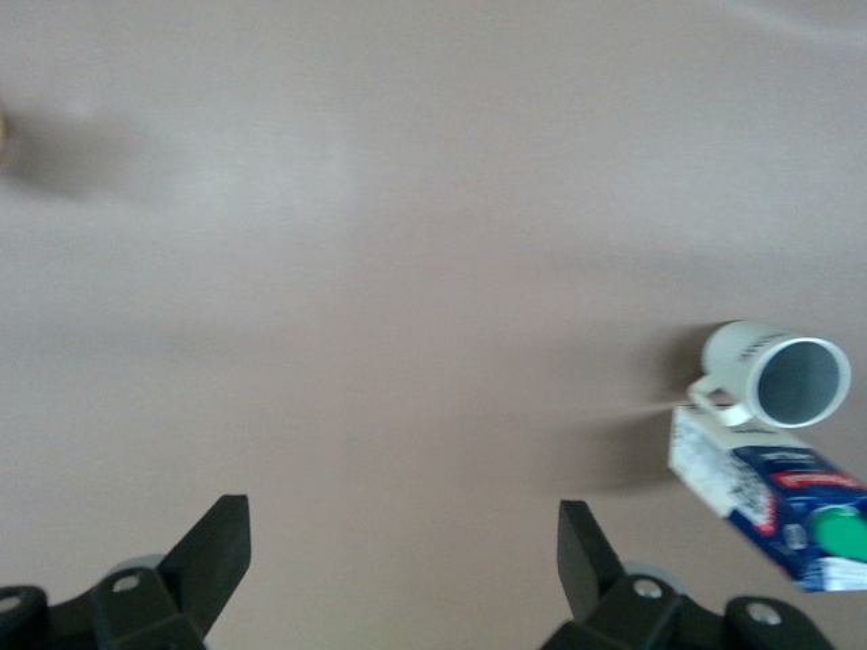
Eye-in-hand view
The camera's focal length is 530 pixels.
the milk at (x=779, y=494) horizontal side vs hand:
right
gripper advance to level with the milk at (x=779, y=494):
9 inches
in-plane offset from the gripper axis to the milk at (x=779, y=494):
right: 11 inches / down: 3 inches
